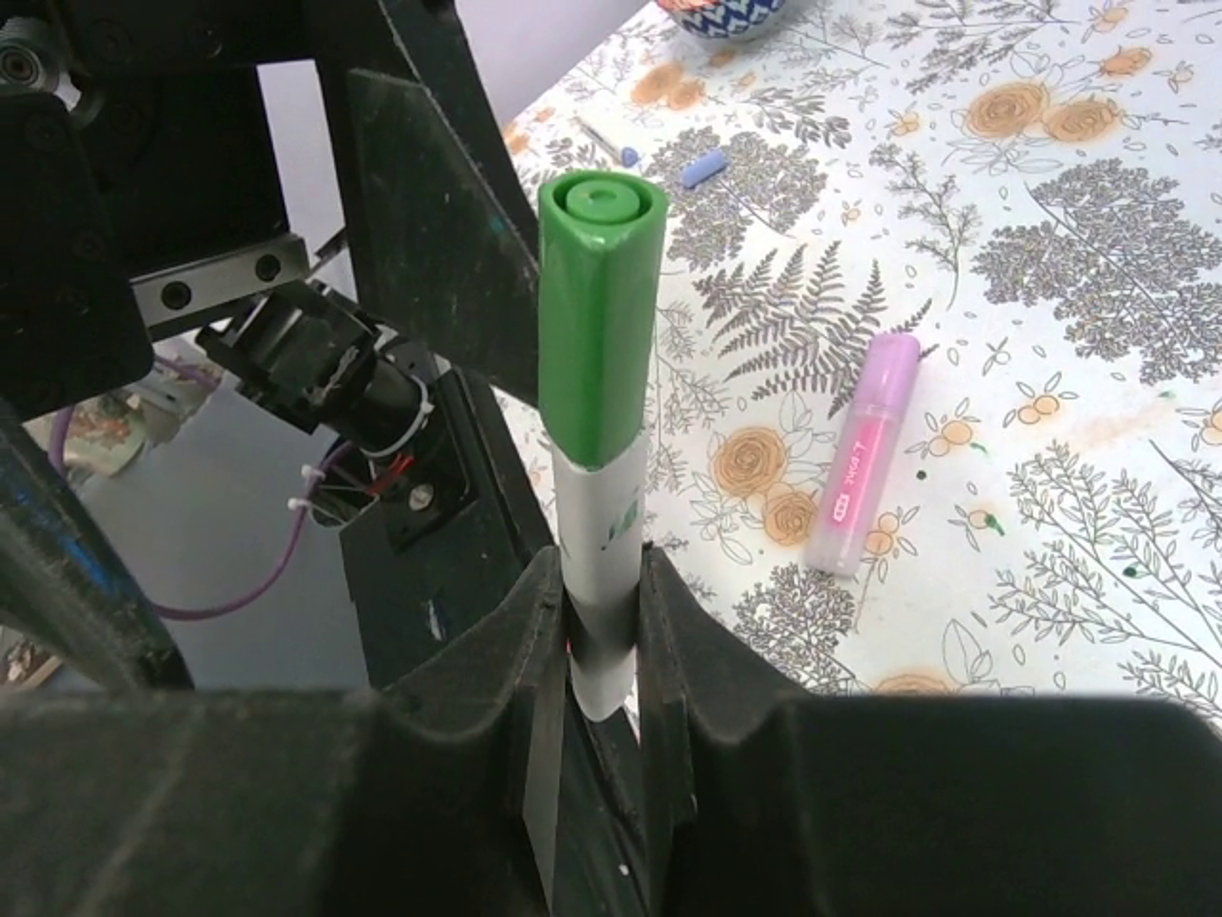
**What gripper opening do I need for the pink-lilac pen? Answer in metres.**
0.022 metres

**How long would the pink-lilac pen be if I held it up to a ruler?
A: 0.414 metres B: 0.116 metres C: 0.219 metres D: 0.062 metres**
B: 0.116 metres

**The green cap width? Answer in metres.**
0.012 metres

**the depth at the pink-lilac pen?
A: 0.512 metres B: 0.345 metres C: 0.232 metres D: 0.156 metres**
B: 0.345 metres

**From the green cap seen at x=600, y=218, how far is the pink-lilac pen seen at x=892, y=358?
A: 0.308 metres B: 0.146 metres**
A: 0.308 metres

**Depth estimate for the green cap, please.
A: 0.034 metres B: 0.135 metres C: 0.068 metres D: 0.270 metres**
C: 0.068 metres

